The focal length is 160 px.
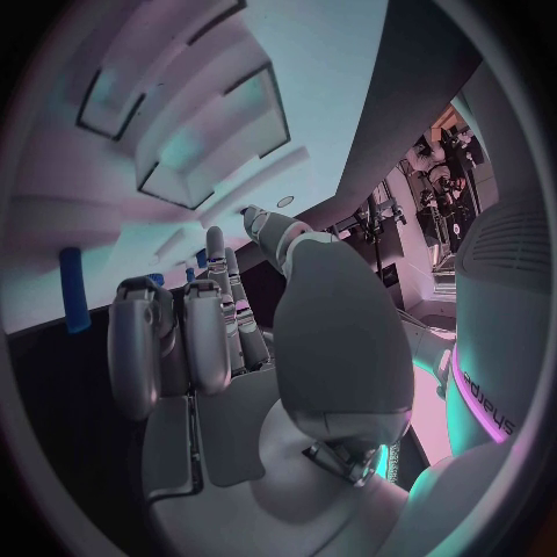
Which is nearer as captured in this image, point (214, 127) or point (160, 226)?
point (214, 127)

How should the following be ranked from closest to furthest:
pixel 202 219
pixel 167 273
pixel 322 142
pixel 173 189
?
pixel 173 189 → pixel 322 142 → pixel 202 219 → pixel 167 273

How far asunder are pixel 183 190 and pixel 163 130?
30 mm

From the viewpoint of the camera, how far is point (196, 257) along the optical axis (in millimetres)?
194

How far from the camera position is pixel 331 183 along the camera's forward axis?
196mm

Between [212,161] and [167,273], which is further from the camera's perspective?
[167,273]

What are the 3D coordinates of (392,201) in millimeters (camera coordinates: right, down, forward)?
(912, -473, 941)

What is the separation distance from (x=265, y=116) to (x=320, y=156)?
0.095 meters

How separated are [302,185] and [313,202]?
0.096 metres

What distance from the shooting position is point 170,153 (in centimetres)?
4.6

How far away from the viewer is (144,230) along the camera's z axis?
10.0cm

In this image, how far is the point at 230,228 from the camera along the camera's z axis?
176mm

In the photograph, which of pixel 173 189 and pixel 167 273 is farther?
pixel 167 273

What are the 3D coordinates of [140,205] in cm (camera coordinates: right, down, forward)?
(-8.8, -3.8, 7.7)

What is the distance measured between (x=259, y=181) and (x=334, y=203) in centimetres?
25.7

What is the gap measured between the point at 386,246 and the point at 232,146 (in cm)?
153.4

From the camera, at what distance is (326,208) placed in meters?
0.327

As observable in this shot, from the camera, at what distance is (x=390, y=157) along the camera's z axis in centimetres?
18.0

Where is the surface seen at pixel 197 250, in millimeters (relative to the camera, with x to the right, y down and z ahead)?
(-98, -29, 185)

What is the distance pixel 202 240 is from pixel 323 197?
19.4 cm

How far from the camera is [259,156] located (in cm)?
7.2

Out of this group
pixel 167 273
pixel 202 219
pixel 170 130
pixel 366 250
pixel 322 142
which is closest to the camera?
pixel 170 130

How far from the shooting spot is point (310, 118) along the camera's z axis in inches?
3.13
